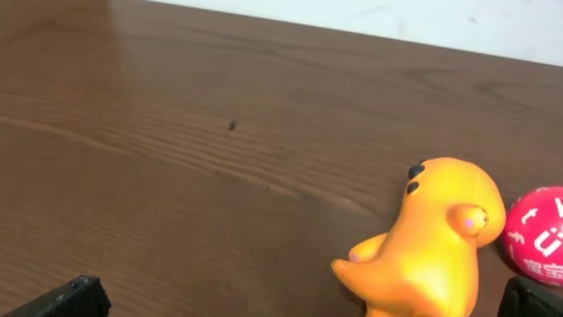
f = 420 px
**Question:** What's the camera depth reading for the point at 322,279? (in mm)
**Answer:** 277

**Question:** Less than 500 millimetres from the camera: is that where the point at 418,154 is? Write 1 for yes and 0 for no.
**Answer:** 1

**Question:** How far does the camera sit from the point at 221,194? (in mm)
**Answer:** 337

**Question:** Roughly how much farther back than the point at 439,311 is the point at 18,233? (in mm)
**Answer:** 105

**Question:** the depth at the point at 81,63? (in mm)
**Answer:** 512

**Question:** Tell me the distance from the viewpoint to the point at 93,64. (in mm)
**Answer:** 510

